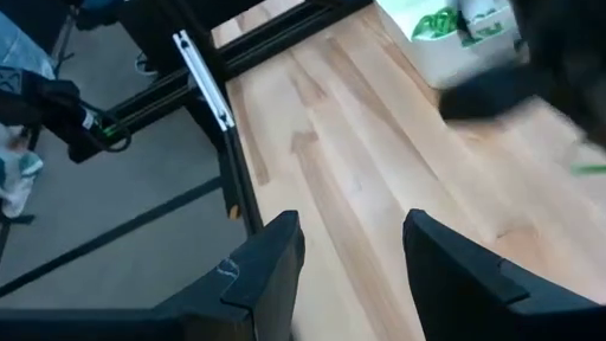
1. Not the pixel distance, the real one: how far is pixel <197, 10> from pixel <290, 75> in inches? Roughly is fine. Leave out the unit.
6
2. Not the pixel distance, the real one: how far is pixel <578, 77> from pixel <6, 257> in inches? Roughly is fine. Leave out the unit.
99
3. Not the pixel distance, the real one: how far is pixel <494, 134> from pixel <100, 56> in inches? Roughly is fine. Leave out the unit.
126
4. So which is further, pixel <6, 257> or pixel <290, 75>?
pixel <6, 257>
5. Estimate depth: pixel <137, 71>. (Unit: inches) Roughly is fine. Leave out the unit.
95
